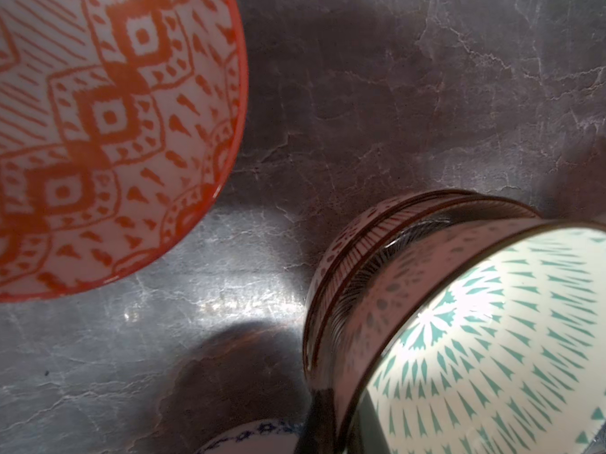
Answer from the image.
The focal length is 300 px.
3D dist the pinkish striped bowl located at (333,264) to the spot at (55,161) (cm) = 10.8
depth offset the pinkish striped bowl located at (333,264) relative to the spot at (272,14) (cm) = -2.9
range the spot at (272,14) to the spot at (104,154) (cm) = 8.8
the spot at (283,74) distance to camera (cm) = 14.2
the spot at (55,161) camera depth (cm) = 12.3
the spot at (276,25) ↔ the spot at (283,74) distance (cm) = 1.8
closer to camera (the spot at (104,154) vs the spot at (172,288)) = spot at (104,154)
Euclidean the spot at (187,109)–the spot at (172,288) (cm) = 8.2
